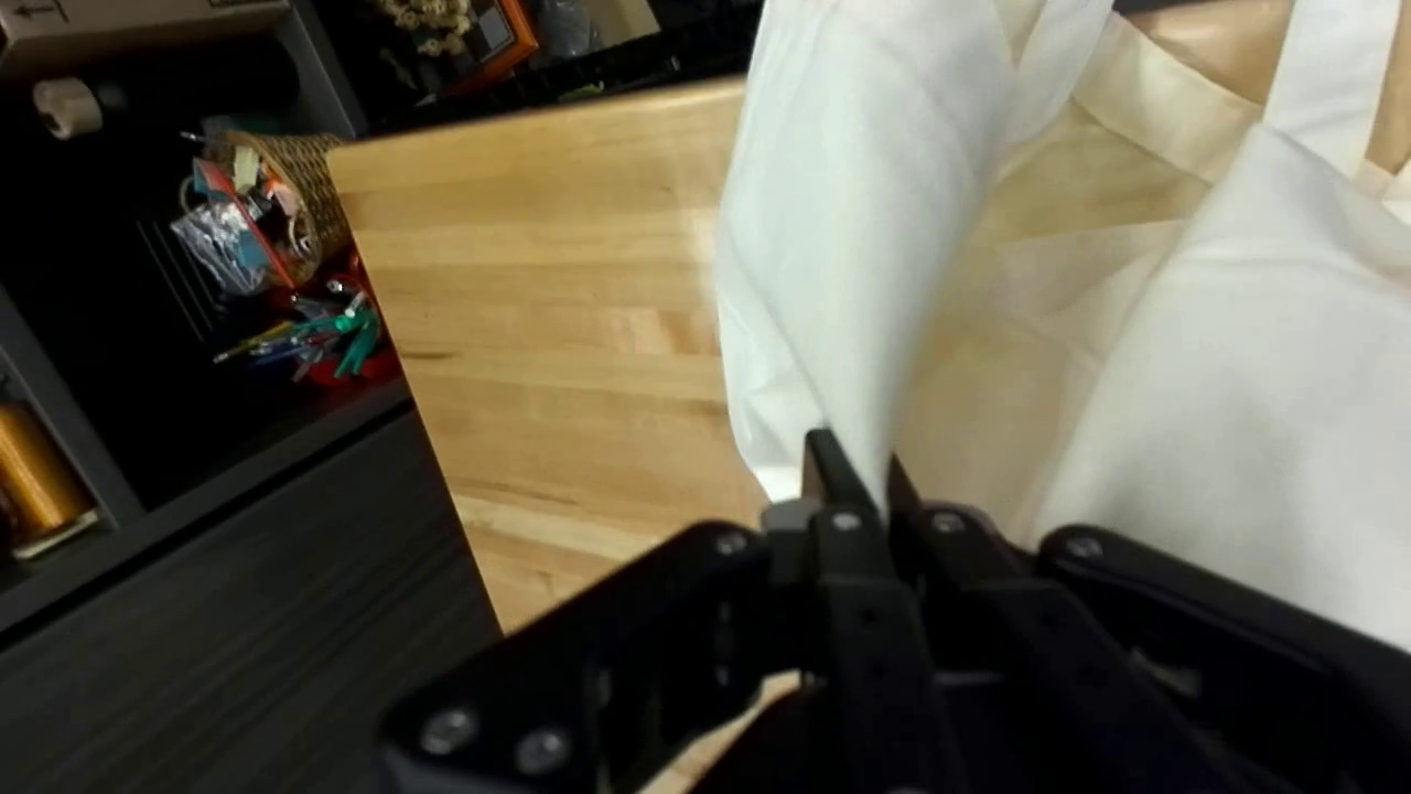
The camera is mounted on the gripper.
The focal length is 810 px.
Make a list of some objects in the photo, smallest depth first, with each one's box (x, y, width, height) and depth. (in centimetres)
- tape roll: [32, 78, 72, 62], 75.9 cm
- wicker basket: [226, 131, 126, 136], 83.2 cm
- clear plastic bag: [171, 201, 100, 95], 87.3 cm
- black shelf unit: [0, 0, 412, 646], 89.4 cm

